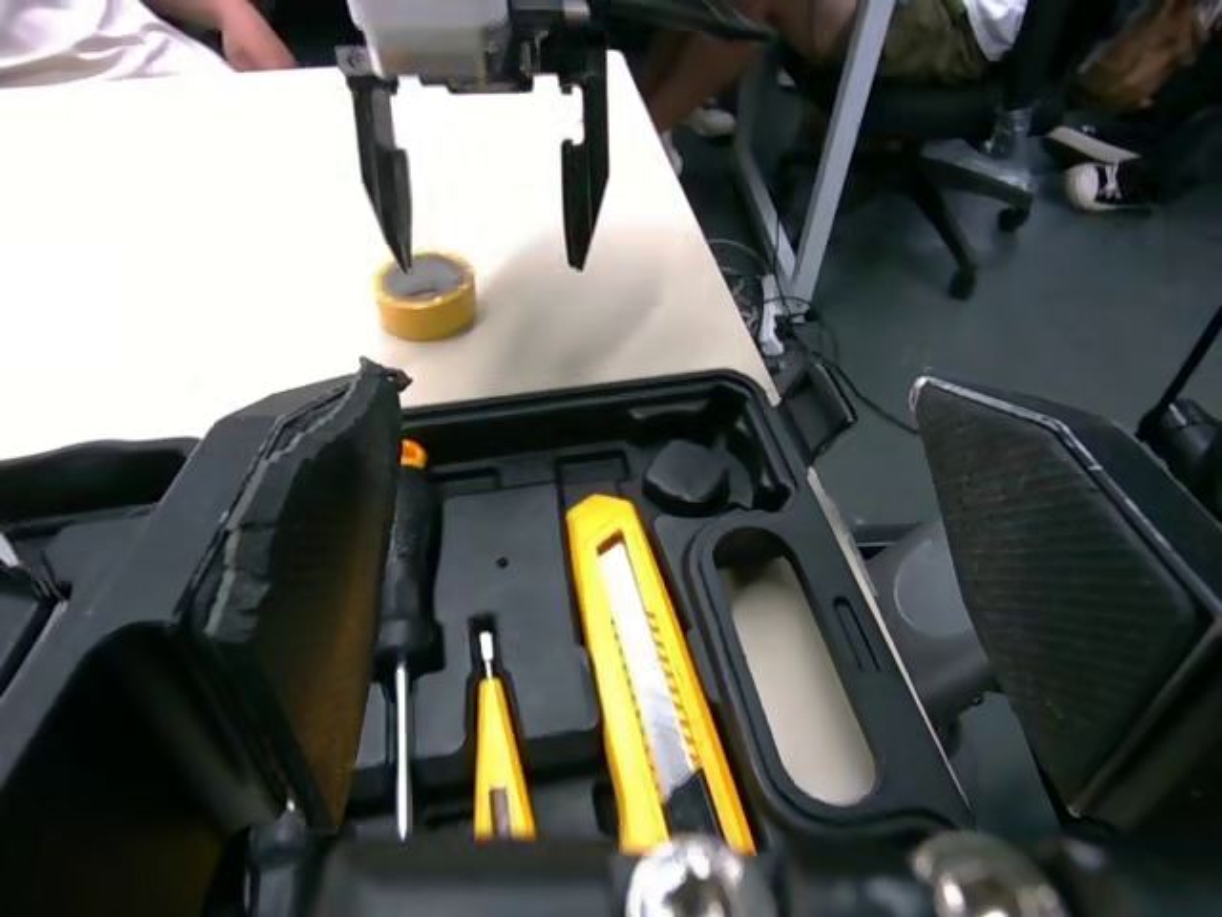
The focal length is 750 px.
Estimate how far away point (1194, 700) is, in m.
0.057
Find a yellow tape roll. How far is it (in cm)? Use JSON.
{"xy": [426, 304], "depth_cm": 36.4}
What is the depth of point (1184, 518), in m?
0.061
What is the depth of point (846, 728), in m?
0.221
